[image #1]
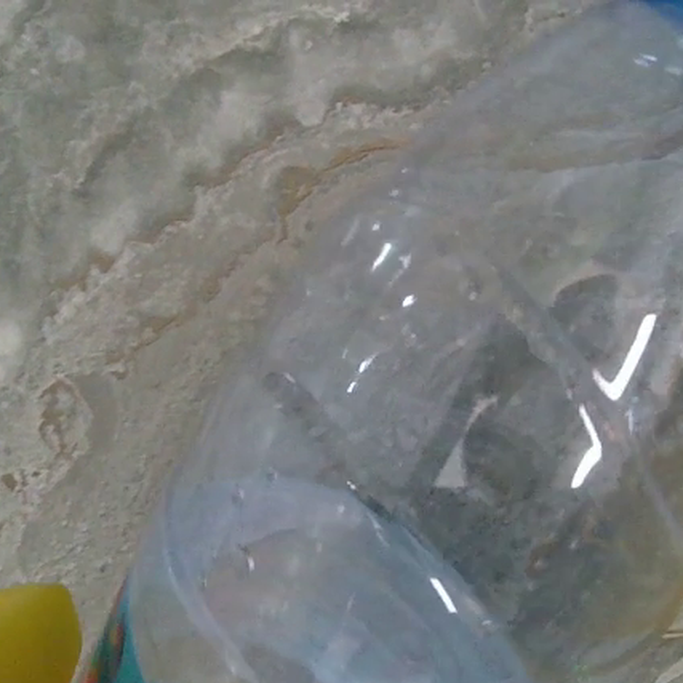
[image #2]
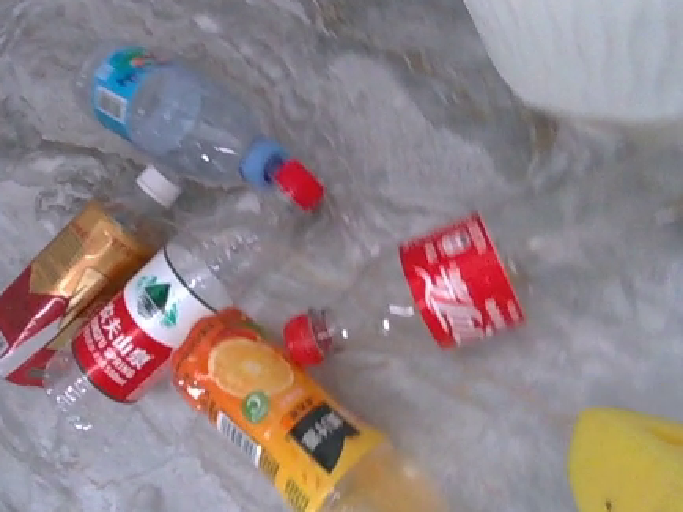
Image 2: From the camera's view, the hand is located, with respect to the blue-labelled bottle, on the right.
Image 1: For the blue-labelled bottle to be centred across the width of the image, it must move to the left.
